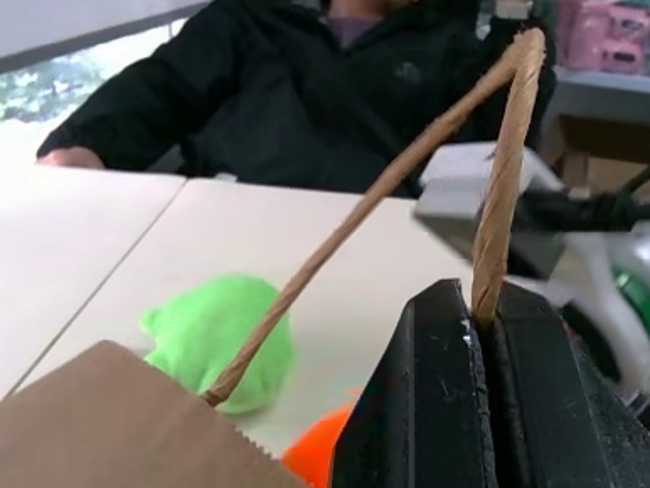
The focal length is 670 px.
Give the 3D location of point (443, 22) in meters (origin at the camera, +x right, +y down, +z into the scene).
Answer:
(0.191, -0.355, 1.057)

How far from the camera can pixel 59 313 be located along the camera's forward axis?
465 mm

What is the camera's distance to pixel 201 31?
103.6cm

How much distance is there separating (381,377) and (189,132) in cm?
99.1

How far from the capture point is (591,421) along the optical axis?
0.062 meters

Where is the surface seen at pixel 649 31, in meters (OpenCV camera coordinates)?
(0.683, -0.453, 1.343)

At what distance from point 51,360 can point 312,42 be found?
0.691 meters

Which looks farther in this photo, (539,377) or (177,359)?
(177,359)

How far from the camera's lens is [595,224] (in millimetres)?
235

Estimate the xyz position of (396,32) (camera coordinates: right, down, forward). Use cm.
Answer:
(11.1, -32.5, 102.4)

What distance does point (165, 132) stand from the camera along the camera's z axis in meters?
0.979

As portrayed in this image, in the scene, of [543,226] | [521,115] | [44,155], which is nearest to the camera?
[521,115]

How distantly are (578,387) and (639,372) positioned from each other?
7.31 inches

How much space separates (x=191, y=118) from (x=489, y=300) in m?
0.987

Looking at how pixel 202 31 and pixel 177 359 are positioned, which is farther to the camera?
pixel 202 31

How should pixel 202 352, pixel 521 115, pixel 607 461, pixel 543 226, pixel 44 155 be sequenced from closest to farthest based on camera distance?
1. pixel 607 461
2. pixel 521 115
3. pixel 543 226
4. pixel 202 352
5. pixel 44 155

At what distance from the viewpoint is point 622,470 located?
5.9 centimetres

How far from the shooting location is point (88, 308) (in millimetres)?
472

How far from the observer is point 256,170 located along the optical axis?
0.899m

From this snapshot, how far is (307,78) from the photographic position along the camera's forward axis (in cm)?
95.7

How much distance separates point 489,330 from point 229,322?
0.304 m

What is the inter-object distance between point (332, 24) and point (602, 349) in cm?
89.5

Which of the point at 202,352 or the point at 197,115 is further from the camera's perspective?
the point at 197,115
